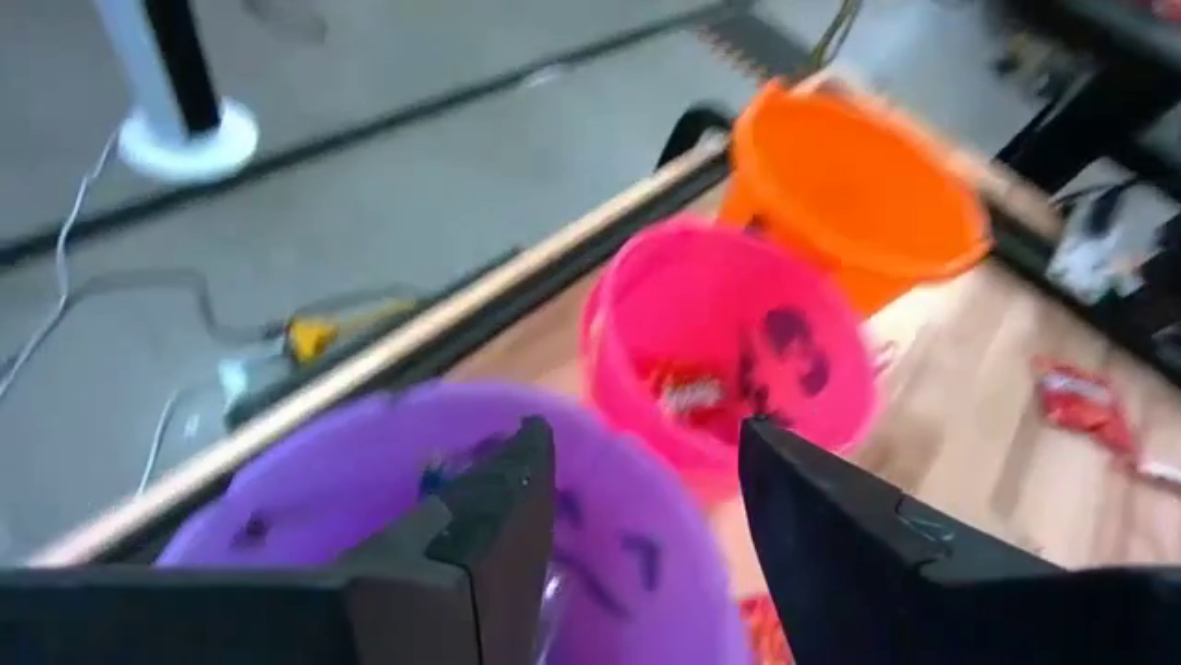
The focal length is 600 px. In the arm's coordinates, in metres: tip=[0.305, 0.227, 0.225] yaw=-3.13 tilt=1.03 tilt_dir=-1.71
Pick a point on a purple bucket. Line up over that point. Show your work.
Purple bucket: pixel (650, 610)
Spot straight below the gripper: (504, 660)
Error right in the picture ≈ 0.049 m
Error up in the picture ≈ 0.008 m
Picture right, in the arm's axes = (cos(yaw), sin(yaw)) = (cos(-3.13), sin(-3.13)) = (-1.000, -0.012)
Picture up, in the arm's axes = (-sin(yaw), cos(yaw)) = (0.012, -1.000)
Move = error right * picture right + error up * picture up = 0.049 * (-1.000, -0.012) + 0.008 * (0.012, -1.000) = (-0.049, -0.009) m
Goal = tip + move = (0.305, 0.227) + (-0.049, -0.009) = (0.256, 0.218) m
Distance to move = sqrt((-0.049)^2 + (-0.009)^2) = 0.050 m
Lined up before the move (within 0.02 m)? 0.050 >= 0.02, so no
